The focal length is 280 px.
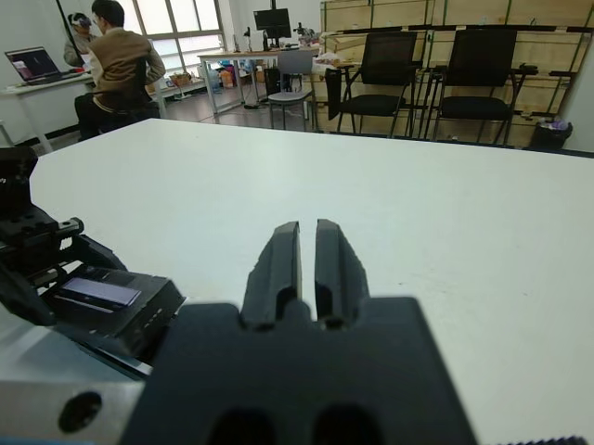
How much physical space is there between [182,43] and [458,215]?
556.2 centimetres

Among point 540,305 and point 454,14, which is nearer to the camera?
point 540,305

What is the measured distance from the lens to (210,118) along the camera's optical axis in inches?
134.68

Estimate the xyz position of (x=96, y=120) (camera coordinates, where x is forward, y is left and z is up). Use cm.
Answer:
(214.4, 165.4, 92.3)

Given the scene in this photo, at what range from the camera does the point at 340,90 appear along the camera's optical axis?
2.235 meters

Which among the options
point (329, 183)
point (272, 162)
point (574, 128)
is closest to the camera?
point (329, 183)

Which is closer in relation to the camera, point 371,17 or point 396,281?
point 396,281

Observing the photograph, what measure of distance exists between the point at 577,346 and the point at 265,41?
13.792 ft

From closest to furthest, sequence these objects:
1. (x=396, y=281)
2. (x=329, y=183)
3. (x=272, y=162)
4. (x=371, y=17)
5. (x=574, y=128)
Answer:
(x=396, y=281)
(x=329, y=183)
(x=272, y=162)
(x=574, y=128)
(x=371, y=17)

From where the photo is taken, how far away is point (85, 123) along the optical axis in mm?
2172

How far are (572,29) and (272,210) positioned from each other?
266.5 centimetres

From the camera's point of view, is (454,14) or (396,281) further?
(454,14)

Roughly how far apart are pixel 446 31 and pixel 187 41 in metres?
4.196

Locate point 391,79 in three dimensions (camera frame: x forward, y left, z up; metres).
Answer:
(2.232, -0.688, 1.291)

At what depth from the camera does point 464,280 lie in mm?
265

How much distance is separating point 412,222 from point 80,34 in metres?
4.403

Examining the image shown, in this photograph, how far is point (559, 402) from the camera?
17.4 cm

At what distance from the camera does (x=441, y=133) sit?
2.290 meters

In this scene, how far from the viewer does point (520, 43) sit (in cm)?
189.0

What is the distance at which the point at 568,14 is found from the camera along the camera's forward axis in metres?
1.715

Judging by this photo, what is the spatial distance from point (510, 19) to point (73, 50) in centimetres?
420.0

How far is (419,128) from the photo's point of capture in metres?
2.317

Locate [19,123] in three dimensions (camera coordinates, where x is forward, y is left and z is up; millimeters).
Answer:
(2784, 3027, 1207)
